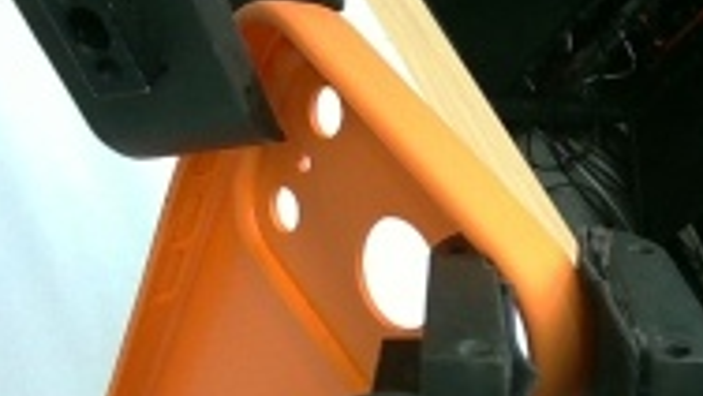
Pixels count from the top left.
Along the camera's viewing axis, the case seen at (244, 345) is 0.135 m out.
The actual distance between the case seen at (244, 345) and the spot at (192, 386) is close to 0.024 m.
The spot at (16, 371) and the spot at (659, 76) are 1.927 m apart.
The spot at (491, 252) lies at roughly 0.083 m from the camera.
The depth offset of the spot at (659, 76) relative to the spot at (192, 386) is 1.789 m.
The actual distance between the spot at (641, 341) and the spot at (106, 345) is close to 0.232 m.
